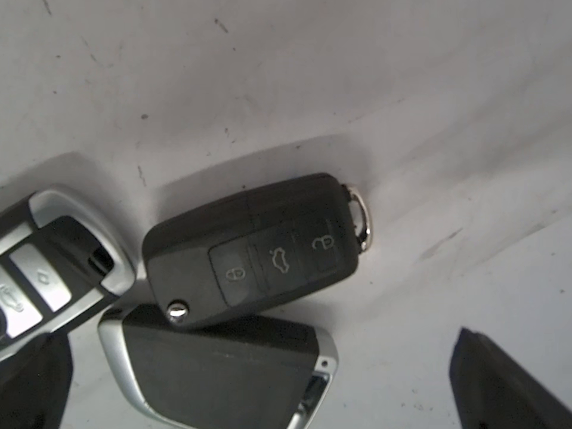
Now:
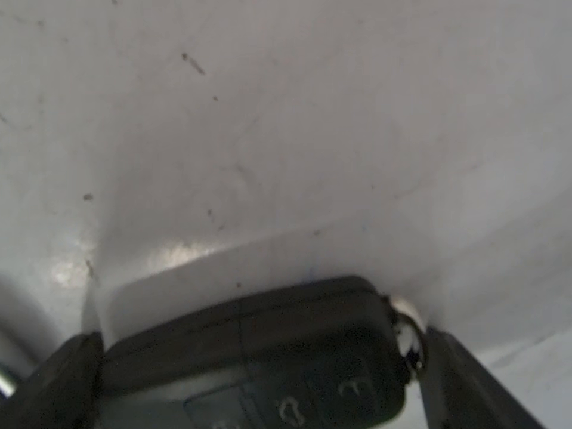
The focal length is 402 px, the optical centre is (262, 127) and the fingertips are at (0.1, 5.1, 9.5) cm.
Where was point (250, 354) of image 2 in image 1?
[254, 214]
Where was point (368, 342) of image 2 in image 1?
[332, 208]
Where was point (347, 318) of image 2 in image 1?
[319, 191]
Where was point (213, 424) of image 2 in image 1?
[226, 270]
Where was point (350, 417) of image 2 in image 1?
[320, 268]
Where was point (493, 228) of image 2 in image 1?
[414, 146]
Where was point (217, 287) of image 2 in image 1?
[228, 187]
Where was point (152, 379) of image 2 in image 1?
[184, 236]
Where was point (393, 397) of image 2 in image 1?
[349, 254]
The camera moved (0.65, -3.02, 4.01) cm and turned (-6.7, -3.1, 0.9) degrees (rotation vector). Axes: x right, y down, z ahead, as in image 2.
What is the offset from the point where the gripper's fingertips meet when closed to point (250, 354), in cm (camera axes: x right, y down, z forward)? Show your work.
In image 1: (254, 214)
Lens distortion: small
Corrected for the turn = (254, 214) rotated by (6.7, 3.1, -0.9) degrees = (277, 166)
Parallax in y = 166 − 354 = -188 px
Pixels from centre = 166 − 127 = 39 px
Depth = (focal length × move down − pixels from centre × move ahead) / parallax = (402 × (-3.02) − 39 × 4.01) / (-188) = (-1214.04 − 156.39) / (-188) = -1370.43 / (-188) = 7.3 cm
Right of the camera ≈ -0.2 cm
Down from the camera ≈ 3.8 cm
Offset = (right, down, depth) − fingertips = (-0.2, 3.8, 7.3) − (0.1, 5.1, 9.5) = (-0.3, -1.3, -2.2) cm
Between the fingers? no
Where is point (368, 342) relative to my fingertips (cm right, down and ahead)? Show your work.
In image 1: (332, 208)
Lens distortion: small
Corrected for the turn = (332, 208) rotated by (6.7, 3.1, -0.9) degrees = (354, 159)
Parallax in y = 159 − 342 = -183 px
Pixels from centre = 159 − 127 = 32 px
Depth = (focal length × move down − pixels from centre × move ahead) / parallax = (402 × (-3.02) − 32 × 4.01) / (-183) = (-1214.04 − 128.32) / (-183) = -1342.36 / (-183) = 7.3 cm
Right of the camera ≈ 2.0 cm
Down from the camera ≈ 3.7 cm
Offset = (right, down, depth) − fingertips = (2.0, 3.7, 7.3) − (0.1, 5.1, 9.5) = (1.9, -1.4, -2.2) cm
Between the fingers? no
